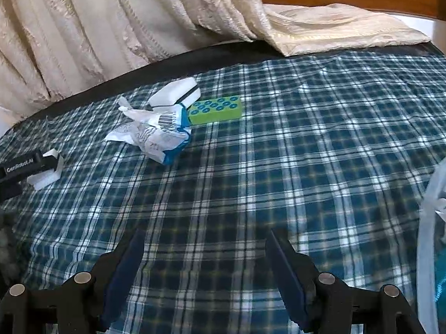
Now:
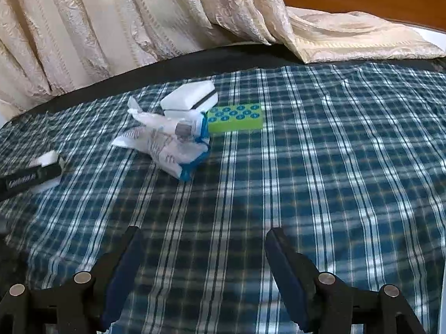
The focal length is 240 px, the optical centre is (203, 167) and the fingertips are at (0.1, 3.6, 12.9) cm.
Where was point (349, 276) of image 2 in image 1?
[322, 245]
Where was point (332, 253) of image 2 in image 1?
[303, 225]
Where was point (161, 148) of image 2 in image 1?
[146, 138]
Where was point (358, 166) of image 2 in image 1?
[331, 145]
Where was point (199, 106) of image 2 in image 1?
[183, 100]
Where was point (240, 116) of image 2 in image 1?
[220, 107]
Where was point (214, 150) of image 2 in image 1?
[197, 139]
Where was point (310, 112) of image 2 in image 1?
[287, 100]
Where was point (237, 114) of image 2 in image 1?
[217, 105]
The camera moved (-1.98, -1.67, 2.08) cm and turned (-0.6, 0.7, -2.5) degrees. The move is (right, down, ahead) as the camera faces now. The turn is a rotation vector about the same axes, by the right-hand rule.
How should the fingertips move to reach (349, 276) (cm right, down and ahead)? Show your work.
In image 1: (322, 245)
Lens distortion: too large to triangulate
Estimated depth ≈ 12.6 cm
Right of the camera ≈ 9.8 cm
Down from the camera ≈ 7.3 cm
From the fingertips = (right, down, depth) - fingertips = (9.8, 7.3, 12.6) - (0.1, 3.6, 12.9) = (9.7, 3.7, -0.3) cm
Would the fingertips close on that exact spot? no
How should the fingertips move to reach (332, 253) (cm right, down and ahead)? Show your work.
In image 1: (303, 225)
Lens distortion: too large to triangulate
Estimated depth ≈ 14.1 cm
Right of the camera ≈ 8.9 cm
Down from the camera ≈ 6.0 cm
From the fingertips = (right, down, depth) - fingertips = (8.9, 6.0, 14.1) - (0.1, 3.6, 12.9) = (8.8, 2.4, 1.2) cm
Would the fingertips close on that exact spot? no
